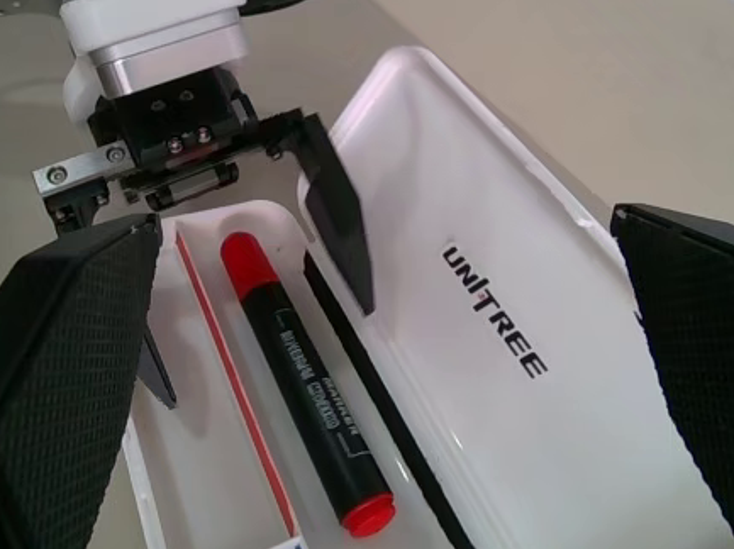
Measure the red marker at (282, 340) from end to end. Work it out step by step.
Real span ~ 12.8 cm
Edges: (230, 236), (378, 531)
Span in pixels = sqrt((378 - 230)**2 + (531 - 236)**2) = 330 px
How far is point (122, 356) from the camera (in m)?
0.084
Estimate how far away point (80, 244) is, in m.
0.081
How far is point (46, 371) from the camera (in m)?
0.064
